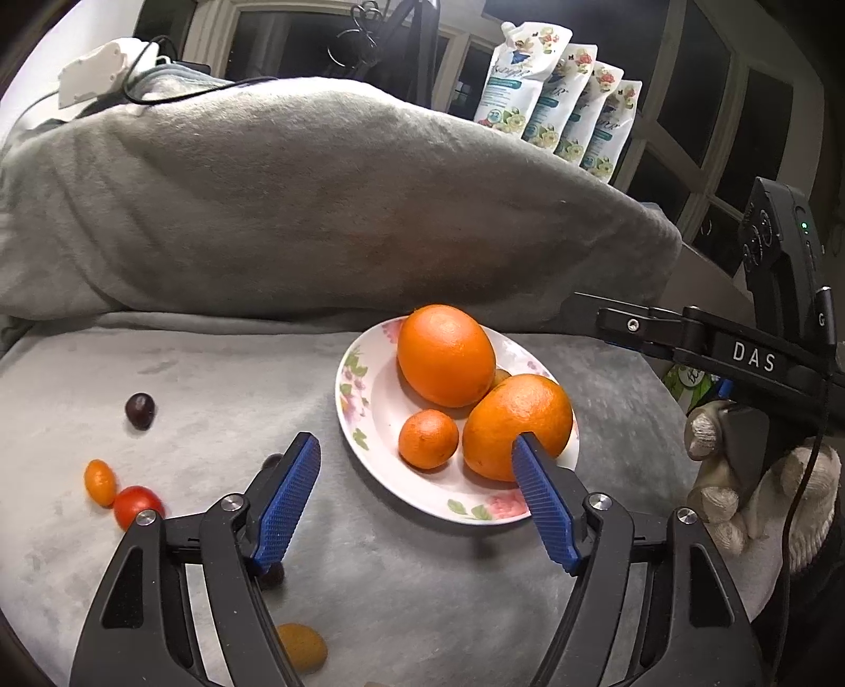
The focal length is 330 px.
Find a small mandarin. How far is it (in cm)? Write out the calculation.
Pixel: (428, 439)
Endpoints: (410, 465), (446, 414)
Span in the image = √((446 - 410)² + (465 - 414)²) = 62 px
Real span ≈ 3.7 cm
Depth = focal length · real span / span in the image = 330 · 3.7 / 62 = 19.7 cm
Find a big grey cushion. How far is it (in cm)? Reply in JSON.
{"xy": [316, 211], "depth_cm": 20.0}
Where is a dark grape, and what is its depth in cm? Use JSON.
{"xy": [140, 411], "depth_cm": 15.2}
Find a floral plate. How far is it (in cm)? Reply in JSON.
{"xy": [369, 417], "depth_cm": 20.1}
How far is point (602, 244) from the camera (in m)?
0.305
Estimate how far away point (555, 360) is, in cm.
33.5
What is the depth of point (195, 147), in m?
0.141
